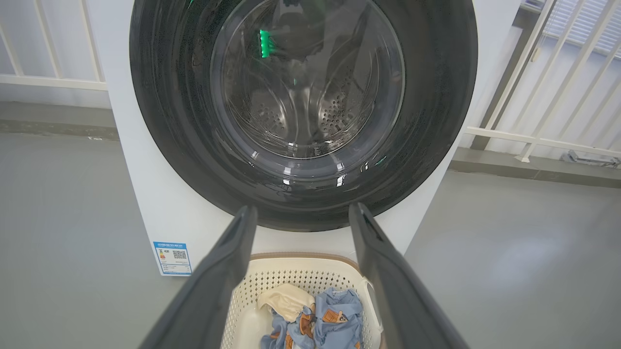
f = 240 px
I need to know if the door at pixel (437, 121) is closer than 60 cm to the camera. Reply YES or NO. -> YES.
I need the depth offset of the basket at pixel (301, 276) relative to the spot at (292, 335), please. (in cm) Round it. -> 10
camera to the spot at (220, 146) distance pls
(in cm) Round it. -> 37
